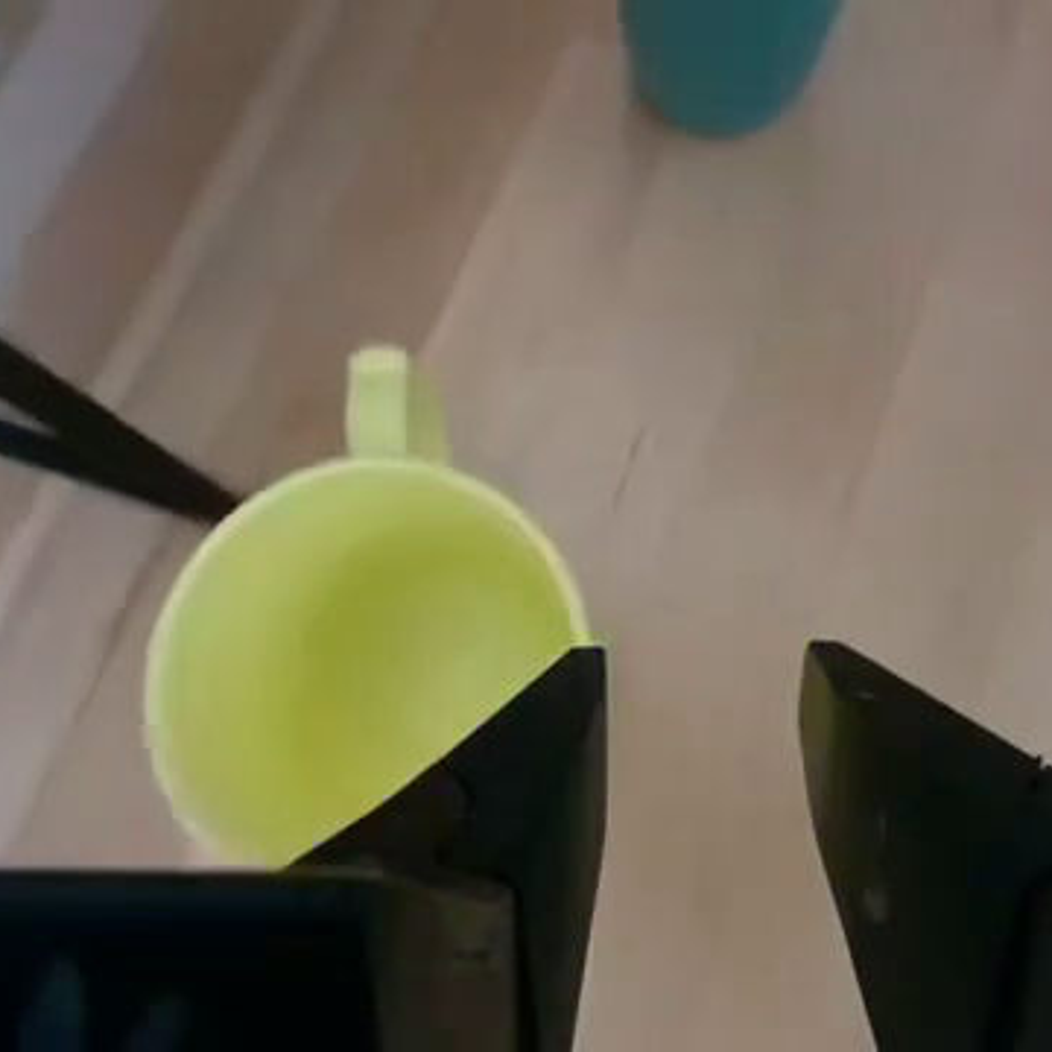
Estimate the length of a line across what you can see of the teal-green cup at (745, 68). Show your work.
True size ≈ 5.4 cm
Opposite edges: (632, 68), (810, 68)
Size in pixels = 810 - 632 = 178 px
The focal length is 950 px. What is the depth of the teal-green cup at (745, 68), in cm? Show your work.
Depth = focal length × true size / size in pixels = 950 × 5.4 / 178 = 28.8 cm
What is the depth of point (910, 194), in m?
0.300
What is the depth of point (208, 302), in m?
0.299
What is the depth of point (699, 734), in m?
0.261
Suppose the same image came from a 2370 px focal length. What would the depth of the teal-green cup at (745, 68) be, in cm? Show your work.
Depth = focal length × true size / size in pixels = 2370 × 5.4 / 178 = 71.9 cm
